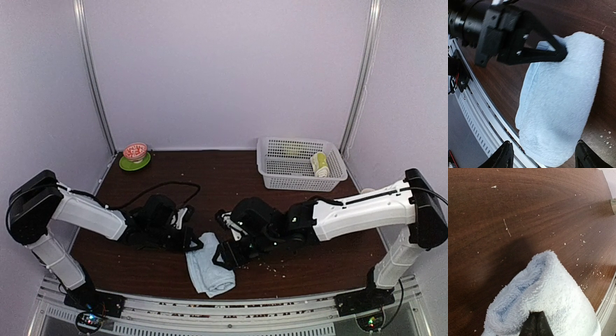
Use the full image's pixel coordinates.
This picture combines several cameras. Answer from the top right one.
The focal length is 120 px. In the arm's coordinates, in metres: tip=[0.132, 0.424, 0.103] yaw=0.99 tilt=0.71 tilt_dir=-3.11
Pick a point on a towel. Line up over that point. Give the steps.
Towel: pixel (564, 101)
Going straight down, the gripper lands at: (560, 133)
Offset right in the picture ≈ 0.005 m
Offset up in the picture ≈ 0.039 m
Picture right, in the arm's axes = (cos(yaw), sin(yaw)) = (cos(0.99), sin(0.99)) = (0.549, 0.836)
Picture up, in the arm's axes = (-sin(yaw), cos(yaw)) = (-0.836, 0.549)
Move = offset right × picture right + offset up × picture up = 0.005 × (0.549, 0.836) + 0.039 × (-0.836, 0.549) = (-0.030, 0.026) m
New position = tip + move = (0.132, 0.424) + (-0.030, 0.026) = (0.102, 0.450) m
Length of the move = √((-0.030)² + 0.026²) = 0.040 m
Lined up already (within 0.02 m)? 0.040 ≥ 0.02, so no
